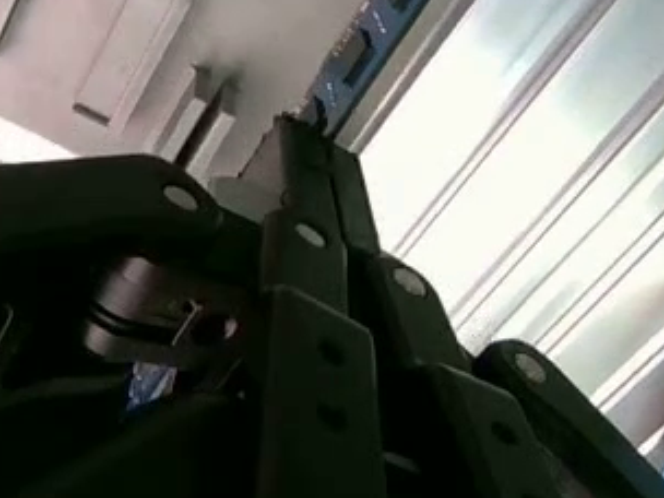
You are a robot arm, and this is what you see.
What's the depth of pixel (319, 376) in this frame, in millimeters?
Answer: 91 millimeters
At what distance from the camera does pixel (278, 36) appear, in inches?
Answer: 11.0 inches
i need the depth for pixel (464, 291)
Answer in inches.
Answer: 13.7 inches
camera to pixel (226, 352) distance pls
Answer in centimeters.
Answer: 11.2 centimeters
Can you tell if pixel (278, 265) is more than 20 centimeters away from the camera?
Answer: no
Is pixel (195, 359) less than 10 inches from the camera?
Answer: yes
